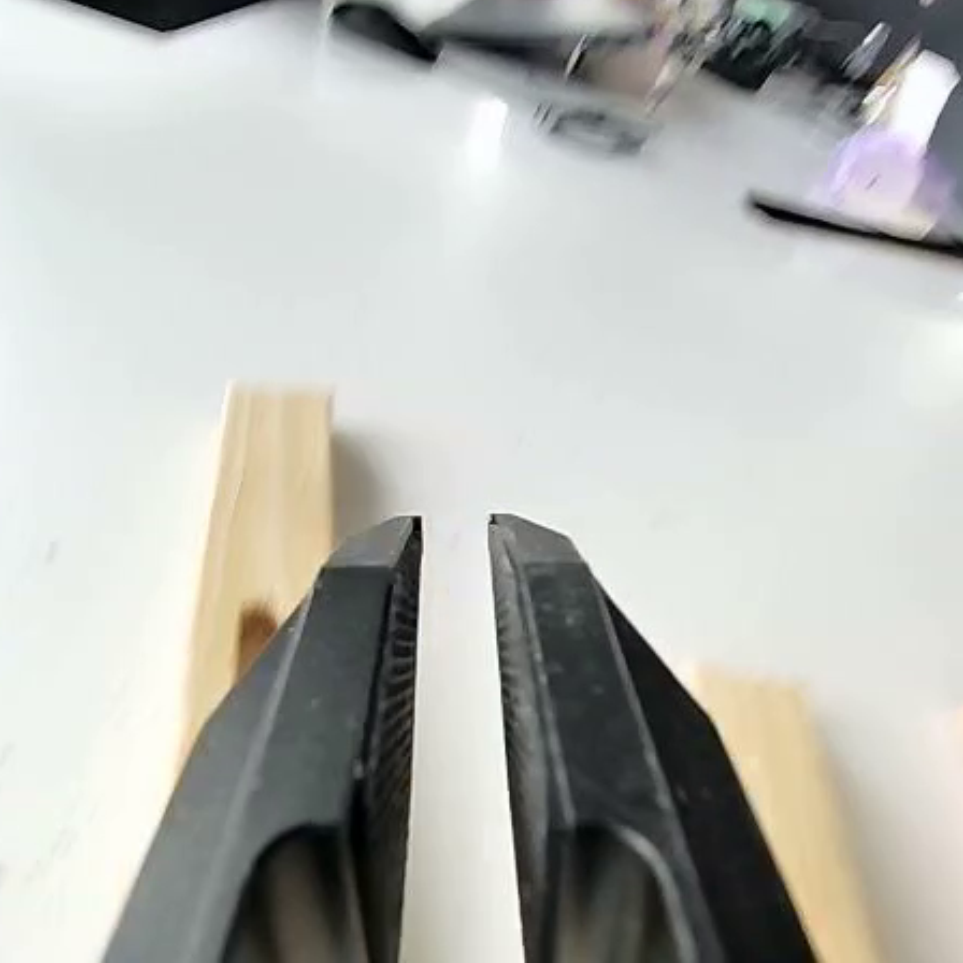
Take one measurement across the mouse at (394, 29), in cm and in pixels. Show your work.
Real size ≈ 10.1 cm
Edges: (336, 6), (438, 47)
Apparent size = sqrt((438 - 336)^2 + (47 - 6)^2) = 110 px
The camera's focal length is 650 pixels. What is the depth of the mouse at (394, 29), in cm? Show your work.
Depth = focal length * real size / apparent size = 650 * 10.1 / 110 = 59.7 cm
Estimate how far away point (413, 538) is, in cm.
9.2
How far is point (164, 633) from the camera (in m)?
0.17
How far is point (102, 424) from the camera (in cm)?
21.4
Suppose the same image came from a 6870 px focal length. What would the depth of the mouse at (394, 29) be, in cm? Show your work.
Depth = focal length * real size / apparent size = 6870 * 10.1 / 110 = 630.8 cm
